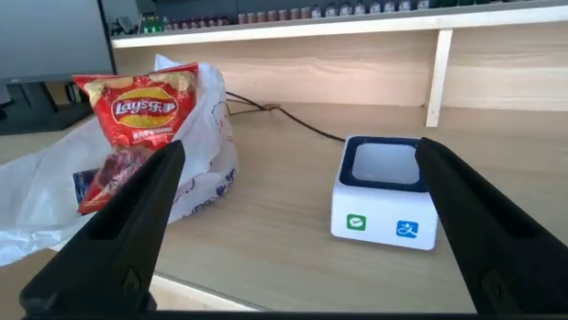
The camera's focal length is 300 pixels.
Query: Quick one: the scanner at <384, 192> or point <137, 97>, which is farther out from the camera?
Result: That would be point <137, 97>.
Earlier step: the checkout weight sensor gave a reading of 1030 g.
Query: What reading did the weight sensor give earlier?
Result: 1030 g
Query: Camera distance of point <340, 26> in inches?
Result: 18.7 inches from the camera.
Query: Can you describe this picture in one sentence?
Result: A black two-fingered gripper faces a light wooden counter holding a plastic bag with a red snack packet and a small white box-shaped device, with part of a monitor and a shelf behind them.
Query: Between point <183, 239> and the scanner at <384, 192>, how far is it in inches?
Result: Looks like 8.1 inches.
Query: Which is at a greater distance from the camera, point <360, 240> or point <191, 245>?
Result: Probably point <191, 245>.
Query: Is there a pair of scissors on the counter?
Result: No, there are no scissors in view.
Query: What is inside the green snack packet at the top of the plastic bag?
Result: The packet is red, not green, and its contents can't be seen.
